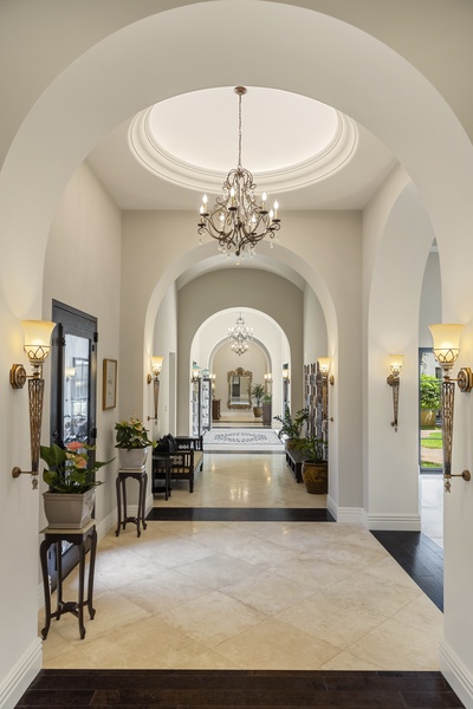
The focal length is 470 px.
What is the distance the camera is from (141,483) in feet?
18.7

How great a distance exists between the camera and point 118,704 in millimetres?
2732

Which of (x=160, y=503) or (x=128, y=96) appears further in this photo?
(x=160, y=503)

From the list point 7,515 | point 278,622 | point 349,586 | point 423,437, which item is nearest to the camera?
point 7,515

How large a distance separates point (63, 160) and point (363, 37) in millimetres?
1977

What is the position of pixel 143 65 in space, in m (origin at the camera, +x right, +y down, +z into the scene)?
(-0.57, -1.77, 2.90)

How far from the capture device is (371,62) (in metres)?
2.74

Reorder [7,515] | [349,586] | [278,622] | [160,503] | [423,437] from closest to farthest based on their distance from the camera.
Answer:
[7,515]
[278,622]
[349,586]
[160,503]
[423,437]

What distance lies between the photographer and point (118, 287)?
6379mm

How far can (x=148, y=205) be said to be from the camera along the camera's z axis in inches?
245

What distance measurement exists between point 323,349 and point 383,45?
6.90m

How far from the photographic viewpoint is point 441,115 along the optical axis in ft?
8.84

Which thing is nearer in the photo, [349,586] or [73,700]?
[73,700]

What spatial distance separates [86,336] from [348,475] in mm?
3786

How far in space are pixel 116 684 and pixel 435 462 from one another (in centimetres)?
874

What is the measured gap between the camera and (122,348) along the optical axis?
21.2 ft

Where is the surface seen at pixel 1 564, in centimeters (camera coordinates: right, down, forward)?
(-131, 117, 263)

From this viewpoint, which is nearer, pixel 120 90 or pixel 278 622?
pixel 120 90

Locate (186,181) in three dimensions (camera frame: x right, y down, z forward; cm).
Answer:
(-60, -208, 569)

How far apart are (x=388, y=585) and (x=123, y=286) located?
4732 mm

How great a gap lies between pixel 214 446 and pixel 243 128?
10.1m

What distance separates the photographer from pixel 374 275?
19.2 feet

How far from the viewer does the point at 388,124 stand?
3160mm
